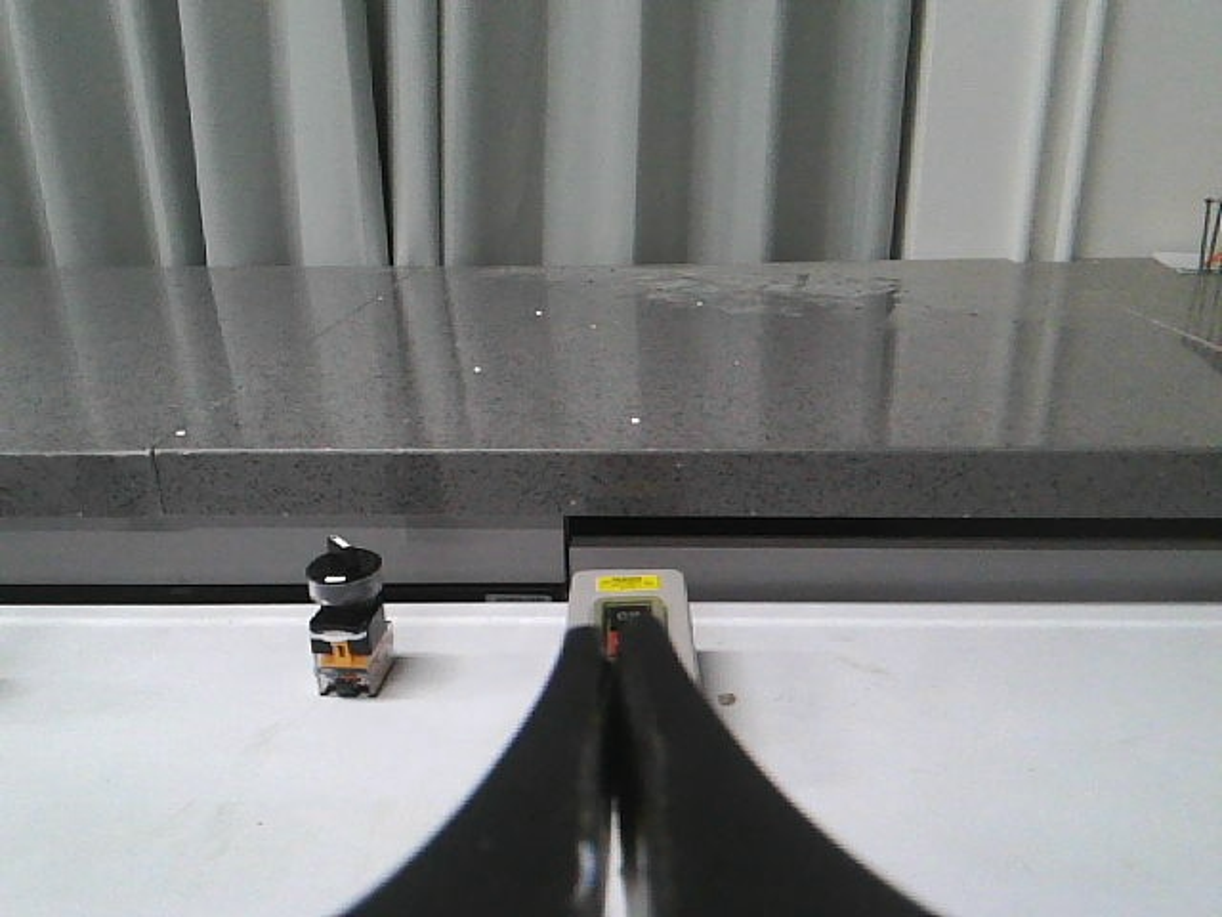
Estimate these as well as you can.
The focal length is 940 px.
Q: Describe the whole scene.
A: A white work surface in the foreground holds a small rotary switch with a black knob and a light-coloured box with a yellow label, partly hidden by the dark gripper fingers. Behind it is a shiny, speckled grey countertop with some white specks on it. Grey curtains hang across most of the background, with a pale wall at the right.
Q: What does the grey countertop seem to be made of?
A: Polished speckled stone
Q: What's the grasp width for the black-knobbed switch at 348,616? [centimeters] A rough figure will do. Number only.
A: 4
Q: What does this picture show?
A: A black gripper points over a white surface toward a pale boxy device, with a small black-knobbed switch to its left and a grey countertop and curtains behind.
